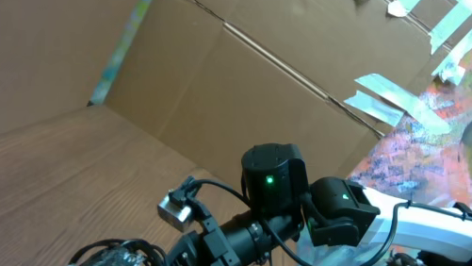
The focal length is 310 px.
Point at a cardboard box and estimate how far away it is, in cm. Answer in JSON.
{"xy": [249, 56], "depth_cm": 92.0}
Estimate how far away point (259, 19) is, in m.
0.88
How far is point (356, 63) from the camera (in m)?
0.90
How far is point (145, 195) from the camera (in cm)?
78.5
